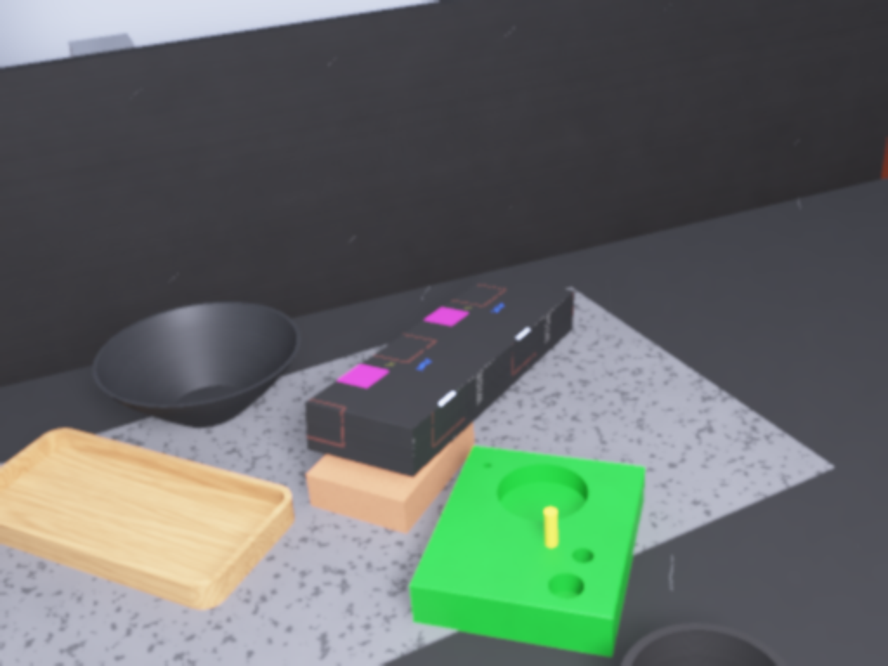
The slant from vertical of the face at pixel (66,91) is 0 degrees.
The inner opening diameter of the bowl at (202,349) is 127 mm.
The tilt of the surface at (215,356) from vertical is 47 degrees.
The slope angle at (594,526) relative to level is 0 degrees.
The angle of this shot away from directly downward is 60 degrees.
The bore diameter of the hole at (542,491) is 49 mm.
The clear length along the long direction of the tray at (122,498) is 174 mm.
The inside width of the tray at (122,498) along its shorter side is 79 mm.
